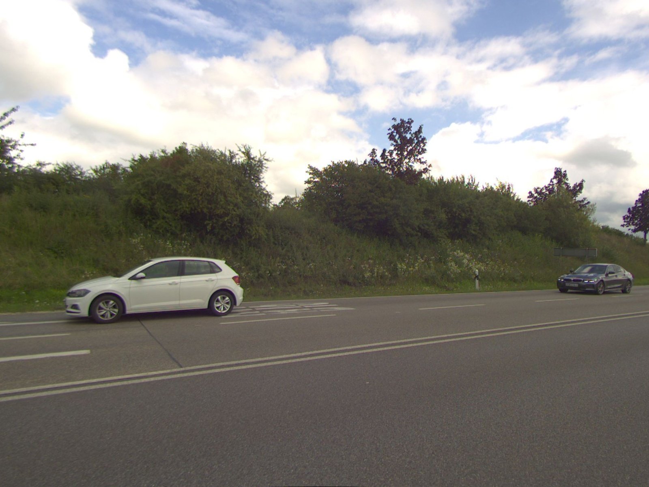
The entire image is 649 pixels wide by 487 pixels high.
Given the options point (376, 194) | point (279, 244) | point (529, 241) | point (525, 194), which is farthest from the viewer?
point (525, 194)

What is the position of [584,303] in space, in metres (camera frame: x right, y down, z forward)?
(8.45, 1.88, 13.05)

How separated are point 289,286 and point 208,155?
681 cm

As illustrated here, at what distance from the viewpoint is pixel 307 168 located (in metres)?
25.5

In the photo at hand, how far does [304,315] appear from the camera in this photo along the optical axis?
957 cm

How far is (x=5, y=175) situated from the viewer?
768 inches

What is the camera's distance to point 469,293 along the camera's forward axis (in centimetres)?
1644

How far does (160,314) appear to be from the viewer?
30.8 feet

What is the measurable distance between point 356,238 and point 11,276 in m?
15.9

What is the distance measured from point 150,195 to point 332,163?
11.7 metres

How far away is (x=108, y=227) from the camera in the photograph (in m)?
16.2

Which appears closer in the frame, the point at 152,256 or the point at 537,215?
the point at 152,256

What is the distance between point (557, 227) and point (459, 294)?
81.5 ft

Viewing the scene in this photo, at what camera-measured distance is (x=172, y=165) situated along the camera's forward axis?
61.2ft

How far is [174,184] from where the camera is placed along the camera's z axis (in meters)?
17.8

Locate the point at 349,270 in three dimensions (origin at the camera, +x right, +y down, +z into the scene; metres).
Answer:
(1.22, 1.29, 19.45)

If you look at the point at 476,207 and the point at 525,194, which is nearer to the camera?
the point at 476,207

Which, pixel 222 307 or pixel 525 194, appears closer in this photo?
pixel 222 307

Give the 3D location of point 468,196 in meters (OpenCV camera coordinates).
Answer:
(9.87, -3.11, 27.56)

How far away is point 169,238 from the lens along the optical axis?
17.5 meters

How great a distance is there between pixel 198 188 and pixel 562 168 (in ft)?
113

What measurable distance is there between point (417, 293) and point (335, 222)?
10267 millimetres

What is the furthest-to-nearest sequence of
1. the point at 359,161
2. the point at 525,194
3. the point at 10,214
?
1. the point at 525,194
2. the point at 359,161
3. the point at 10,214
